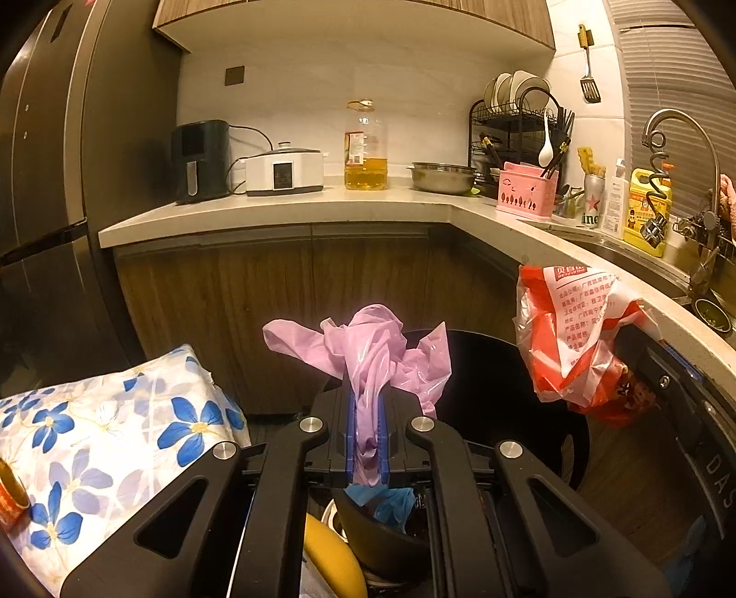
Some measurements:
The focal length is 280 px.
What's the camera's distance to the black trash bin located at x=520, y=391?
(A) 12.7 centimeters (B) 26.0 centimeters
(B) 26.0 centimeters

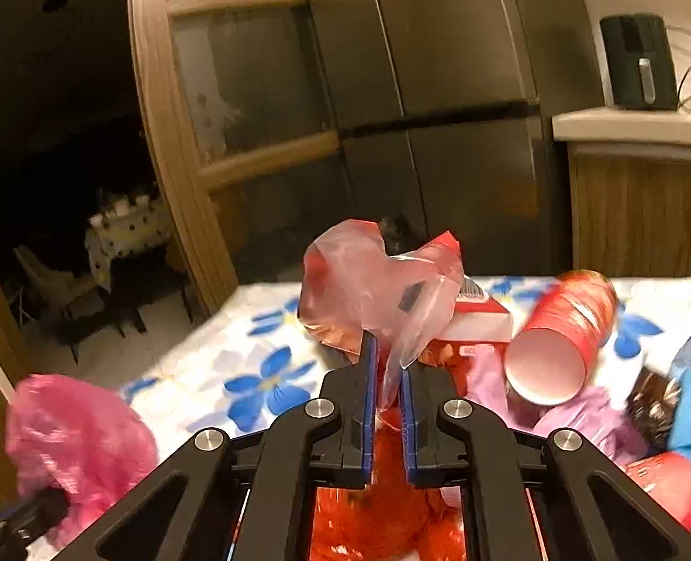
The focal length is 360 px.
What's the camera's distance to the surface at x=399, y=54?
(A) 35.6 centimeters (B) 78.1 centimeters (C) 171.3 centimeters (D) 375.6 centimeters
(B) 78.1 centimeters

